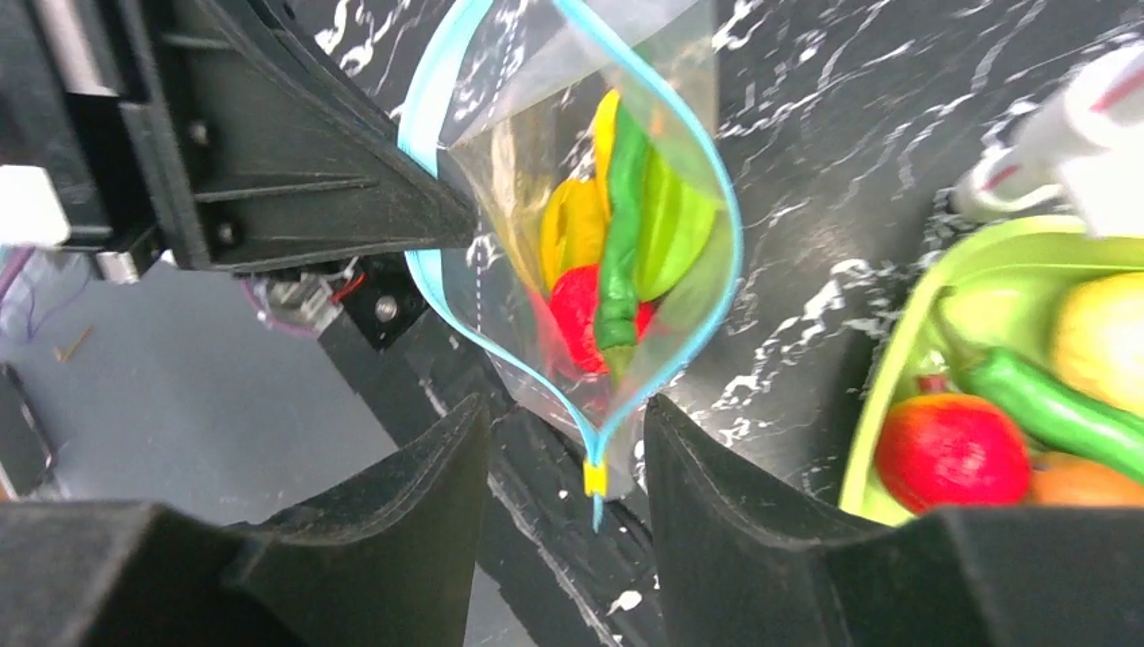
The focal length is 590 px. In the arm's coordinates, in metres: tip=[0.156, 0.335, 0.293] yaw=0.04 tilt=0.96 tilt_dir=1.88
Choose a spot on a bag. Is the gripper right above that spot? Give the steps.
Bag: at (534, 93)
Spot straight below the gripper: (706, 368)
Error right in the picture ≈ -0.022 m
Error up in the picture ≈ 0.097 m
Picture right, in the arm's axes = (cos(yaw), sin(yaw)) = (cos(0.04), sin(0.04)) = (0.999, 0.040)
Picture up, in the arm's axes = (-sin(yaw), cos(yaw)) = (-0.040, 0.999)
Move = error right * picture right + error up * picture up = -0.022 * (0.999, 0.040) + 0.097 * (-0.040, 0.999) = (-0.026, 0.096) m
Goal = tip + move = (0.156, 0.335) + (-0.026, 0.096) = (0.130, 0.431) m
Length of the move = sqrt((-0.026)^2 + 0.096^2) = 0.099 m
Lined up (within 0.02 m)? 0.099 >= 0.02, so no
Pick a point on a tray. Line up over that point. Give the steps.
Tray: at (1015, 266)
Spot straight below the gripper: (706, 368)
Error right in the picture ≈ 0.180 m
Error up in the picture ≈ 0.060 m
Picture right, in the arm's axes = (cos(yaw), sin(yaw)) = (cos(0.04), sin(0.04)) = (0.999, 0.040)
Picture up, in the arm's axes = (-sin(yaw), cos(yaw)) = (-0.040, 0.999)
Move = error right * picture right + error up * picture up = 0.180 * (0.999, 0.040) + 0.060 * (-0.040, 0.999) = (0.177, 0.067) m
Goal = tip + move = (0.156, 0.335) + (0.177, 0.067) = (0.333, 0.402) m
Length of the move = sqrt(0.177^2 + 0.067^2) = 0.189 m
Lined up already (within 0.02 m)? 0.189 >= 0.02, so no
